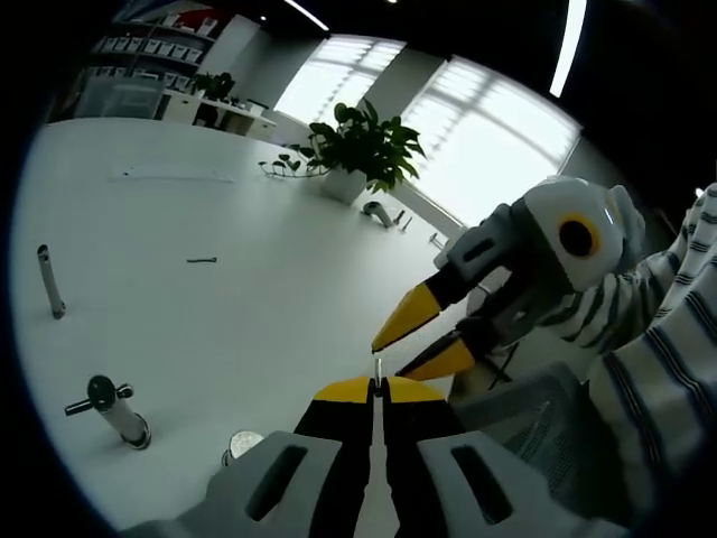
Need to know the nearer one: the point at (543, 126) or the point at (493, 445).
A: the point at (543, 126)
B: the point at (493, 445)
B
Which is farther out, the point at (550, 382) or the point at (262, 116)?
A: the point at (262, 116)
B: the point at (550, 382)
A
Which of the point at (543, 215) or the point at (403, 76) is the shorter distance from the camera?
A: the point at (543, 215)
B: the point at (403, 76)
A
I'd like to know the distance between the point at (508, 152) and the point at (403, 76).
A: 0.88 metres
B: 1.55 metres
B
